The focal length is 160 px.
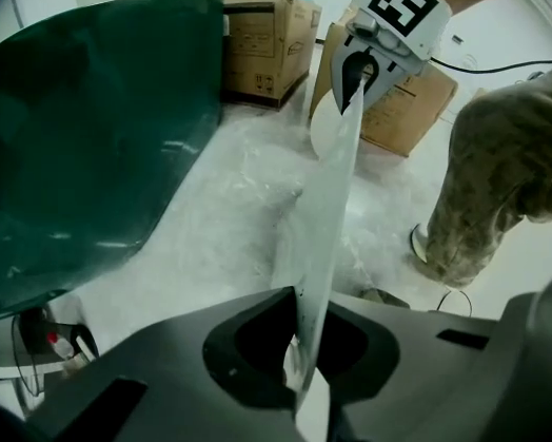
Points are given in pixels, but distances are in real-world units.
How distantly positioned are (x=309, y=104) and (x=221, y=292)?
106.2 centimetres

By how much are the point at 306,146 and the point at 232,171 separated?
1.167 ft

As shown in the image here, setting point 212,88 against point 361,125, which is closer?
point 212,88

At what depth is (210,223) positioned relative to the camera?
1.731ft

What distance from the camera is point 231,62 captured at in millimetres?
587

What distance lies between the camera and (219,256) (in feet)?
1.602

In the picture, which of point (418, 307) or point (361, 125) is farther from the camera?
point (361, 125)

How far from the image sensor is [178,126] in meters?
0.427

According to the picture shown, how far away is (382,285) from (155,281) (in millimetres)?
747

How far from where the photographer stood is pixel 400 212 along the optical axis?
0.569 m

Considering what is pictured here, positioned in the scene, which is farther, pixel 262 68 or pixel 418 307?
pixel 262 68

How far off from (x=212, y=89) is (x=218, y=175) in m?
0.355

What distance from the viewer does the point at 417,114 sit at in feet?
1.543

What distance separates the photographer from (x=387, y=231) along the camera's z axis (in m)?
0.536

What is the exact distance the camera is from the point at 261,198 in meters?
0.569

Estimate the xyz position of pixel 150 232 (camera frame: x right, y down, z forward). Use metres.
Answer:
(-0.427, 0.047, 0.478)

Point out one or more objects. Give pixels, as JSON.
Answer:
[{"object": "mat", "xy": [324, 189]}]

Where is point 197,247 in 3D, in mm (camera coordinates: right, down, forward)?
(-253, 87, 496)
